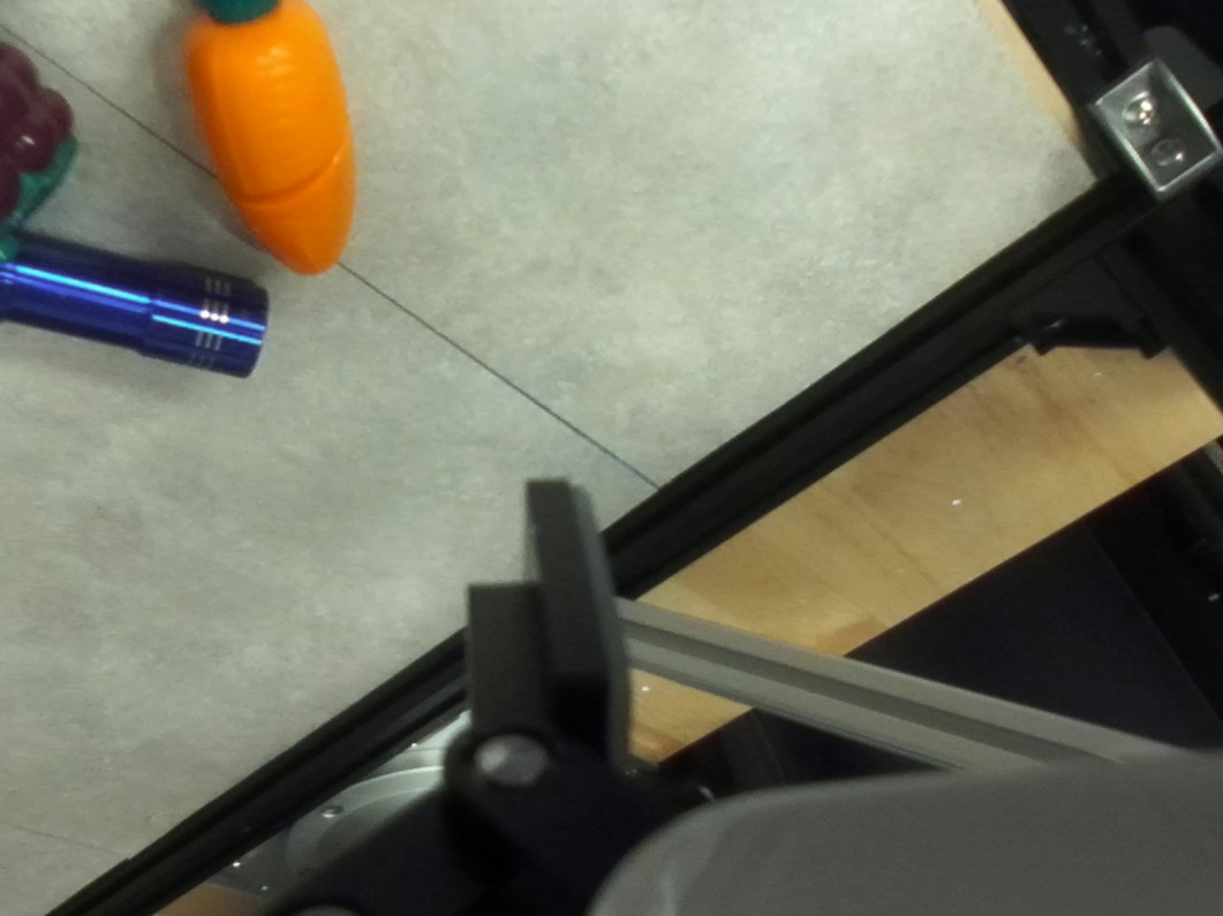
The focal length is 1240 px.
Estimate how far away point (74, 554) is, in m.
0.407
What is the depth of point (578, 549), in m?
0.129
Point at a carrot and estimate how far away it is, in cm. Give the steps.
Pixel: (266, 88)
Endpoints: (199, 124), (343, 85)
Size in the image = √((343 − 199)² + (124 − 85)²) = 149 px
Physical size ≈ 3.3 cm
Depth = focal length × physical size / size in the image = 1240 × 3.3 / 149 = 27.5 cm
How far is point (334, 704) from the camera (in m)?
0.491
